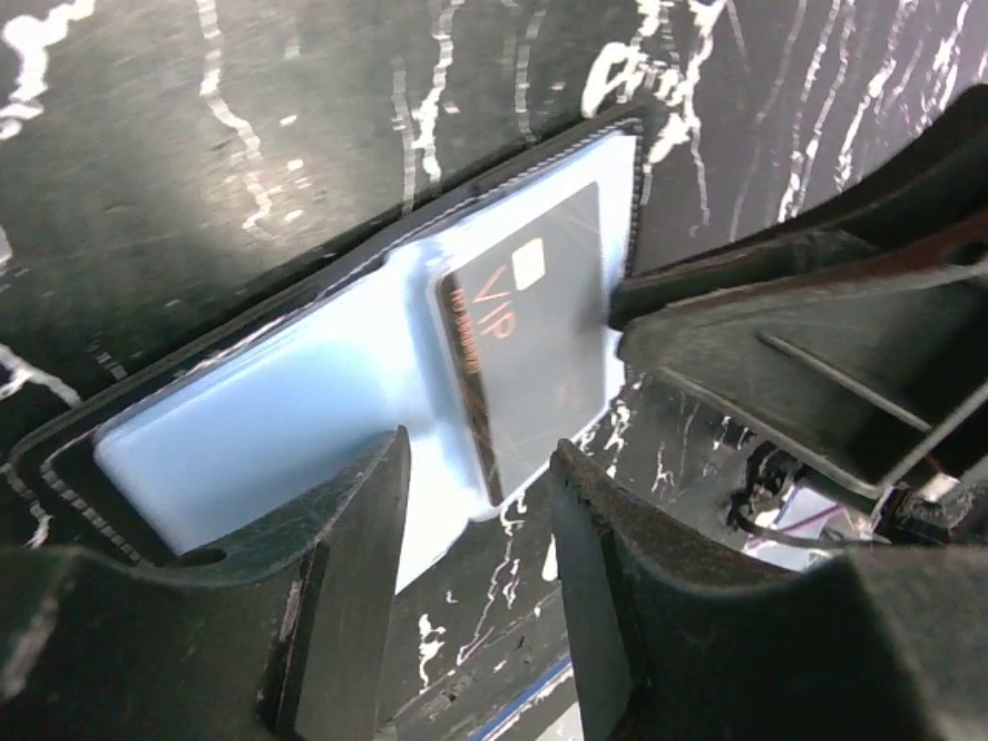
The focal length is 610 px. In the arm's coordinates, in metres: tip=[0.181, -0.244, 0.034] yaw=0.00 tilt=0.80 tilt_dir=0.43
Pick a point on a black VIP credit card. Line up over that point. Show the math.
Black VIP credit card: pixel (522, 312)
Where the gripper would land: (442, 427)
Error right in the picture ≈ 0.024 m
Error up in the picture ≈ 0.027 m
Picture right, in the arm's axes = (cos(yaw), sin(yaw)) = (cos(0.00), sin(0.00)) = (1.000, 0.000)
Picture up, in the arm's axes = (-sin(yaw), cos(yaw)) = (0.000, 1.000)
Move = error right · picture right + error up · picture up = 0.024 · (1.000, 0.000) + 0.027 · (0.000, 1.000) = (0.024, 0.027) m
Target = tip + move = (0.181, -0.244) + (0.024, 0.027) = (0.205, -0.217) m
Length of the move = √(0.024² + 0.027²) = 0.036 m
Lined up before the move (within 0.02 m)? 0.036 ≥ 0.02, so no
